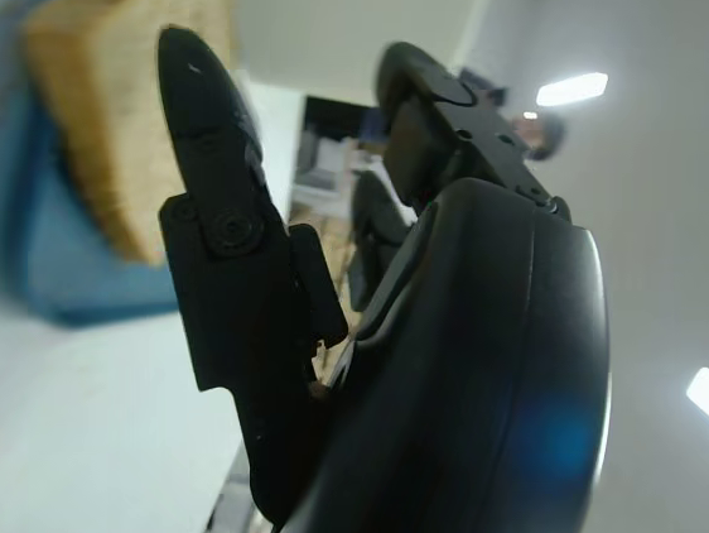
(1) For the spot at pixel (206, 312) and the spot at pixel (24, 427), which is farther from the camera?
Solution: The spot at pixel (24, 427).
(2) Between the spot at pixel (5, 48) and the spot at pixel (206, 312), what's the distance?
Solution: ~10.2 centimeters.
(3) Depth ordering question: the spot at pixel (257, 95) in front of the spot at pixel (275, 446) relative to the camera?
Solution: No.
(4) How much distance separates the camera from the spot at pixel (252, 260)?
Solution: ~7.2 centimeters.
